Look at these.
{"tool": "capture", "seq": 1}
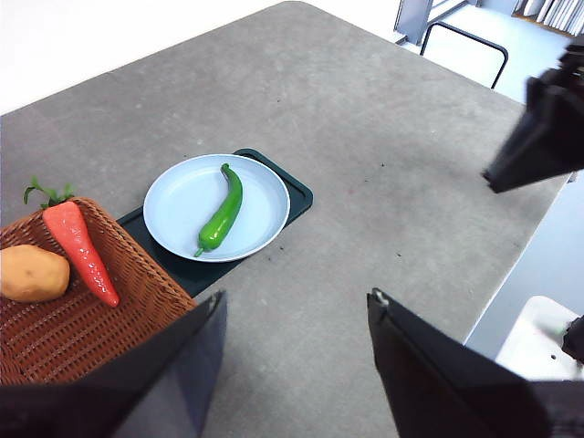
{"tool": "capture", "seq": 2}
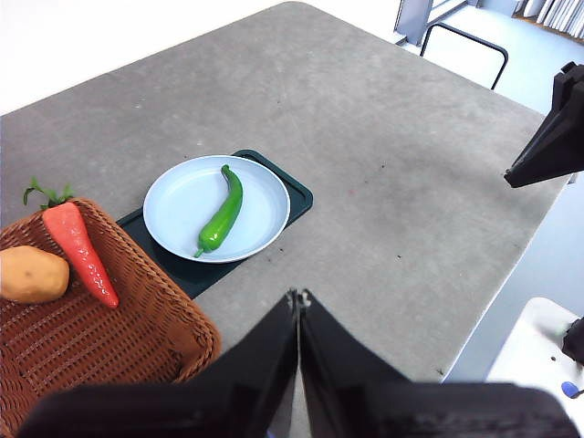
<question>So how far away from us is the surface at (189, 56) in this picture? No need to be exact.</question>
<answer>882 mm</answer>
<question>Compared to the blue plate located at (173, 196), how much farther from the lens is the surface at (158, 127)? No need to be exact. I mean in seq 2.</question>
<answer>106 mm</answer>
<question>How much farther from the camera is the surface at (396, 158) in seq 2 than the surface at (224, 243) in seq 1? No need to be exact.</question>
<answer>154 mm</answer>
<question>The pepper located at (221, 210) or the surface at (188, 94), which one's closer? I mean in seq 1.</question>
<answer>the pepper located at (221, 210)</answer>
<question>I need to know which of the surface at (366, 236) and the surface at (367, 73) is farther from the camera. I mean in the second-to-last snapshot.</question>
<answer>the surface at (367, 73)</answer>
